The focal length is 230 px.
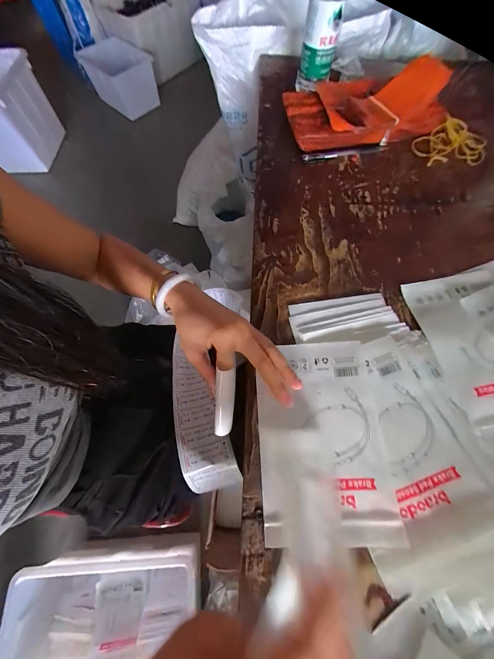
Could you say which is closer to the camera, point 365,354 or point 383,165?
point 365,354

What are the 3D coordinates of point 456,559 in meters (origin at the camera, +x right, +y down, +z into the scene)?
(0.187, 0.205, 0.209)

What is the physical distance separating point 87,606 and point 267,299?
1072 mm

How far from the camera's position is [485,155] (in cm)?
41.7

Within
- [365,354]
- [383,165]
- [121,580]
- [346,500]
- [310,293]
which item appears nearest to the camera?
[346,500]

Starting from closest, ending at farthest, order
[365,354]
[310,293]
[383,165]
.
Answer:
1. [365,354]
2. [310,293]
3. [383,165]

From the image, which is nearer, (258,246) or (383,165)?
(258,246)

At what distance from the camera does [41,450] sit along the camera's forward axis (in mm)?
210

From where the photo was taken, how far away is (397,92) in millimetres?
410

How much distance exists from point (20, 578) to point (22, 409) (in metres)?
0.813

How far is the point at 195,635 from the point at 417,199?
558 millimetres

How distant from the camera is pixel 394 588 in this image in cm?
20.5

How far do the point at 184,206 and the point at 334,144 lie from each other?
980 mm

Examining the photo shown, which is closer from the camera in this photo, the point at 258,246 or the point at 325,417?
the point at 325,417

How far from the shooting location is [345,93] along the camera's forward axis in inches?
16.72

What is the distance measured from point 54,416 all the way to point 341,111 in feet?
1.950

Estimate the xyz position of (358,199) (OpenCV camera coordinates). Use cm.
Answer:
(18.4, -21.4, 38.6)

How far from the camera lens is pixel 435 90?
1.294 ft

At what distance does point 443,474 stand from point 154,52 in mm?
2925

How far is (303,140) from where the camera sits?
1.342 feet

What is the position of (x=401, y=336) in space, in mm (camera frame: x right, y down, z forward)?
(196, 9, 298)

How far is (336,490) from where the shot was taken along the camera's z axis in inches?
9.38

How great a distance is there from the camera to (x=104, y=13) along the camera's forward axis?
1479 mm
